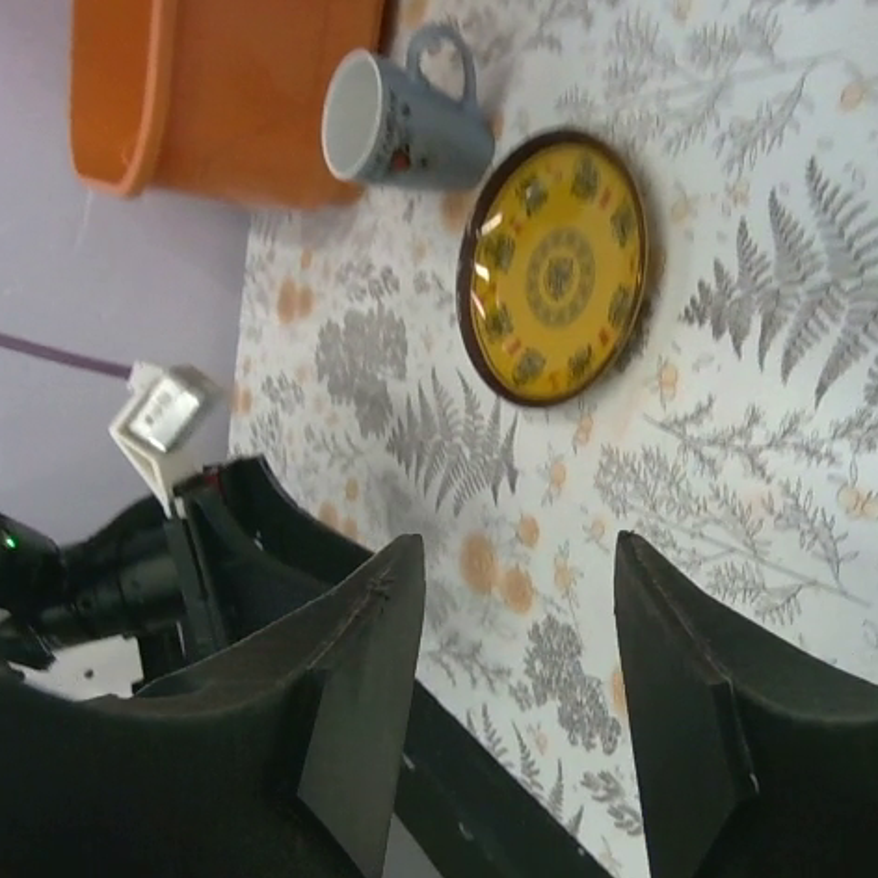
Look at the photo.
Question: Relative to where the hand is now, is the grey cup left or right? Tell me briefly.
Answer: Left!

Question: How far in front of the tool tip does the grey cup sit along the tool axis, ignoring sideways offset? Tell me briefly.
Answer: About 31.5cm, forward only.

